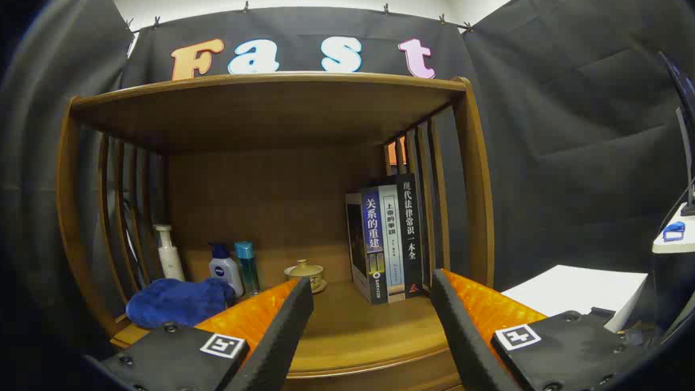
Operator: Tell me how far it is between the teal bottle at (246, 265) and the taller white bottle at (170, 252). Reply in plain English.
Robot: The segment joining the teal bottle at (246, 265) and the taller white bottle at (170, 252) has a length of 174 mm.
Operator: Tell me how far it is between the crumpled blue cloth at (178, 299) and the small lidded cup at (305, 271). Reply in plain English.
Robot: The segment joining the crumpled blue cloth at (178, 299) and the small lidded cup at (305, 271) has a length of 266 mm.
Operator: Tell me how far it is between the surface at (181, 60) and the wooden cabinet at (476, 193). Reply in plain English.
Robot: The segment joining the surface at (181, 60) and the wooden cabinet at (476, 193) has a length of 1405 mm.
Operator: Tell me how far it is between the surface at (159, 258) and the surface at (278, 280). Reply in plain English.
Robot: The segment joining the surface at (159, 258) and the surface at (278, 280) has a length of 289 mm.
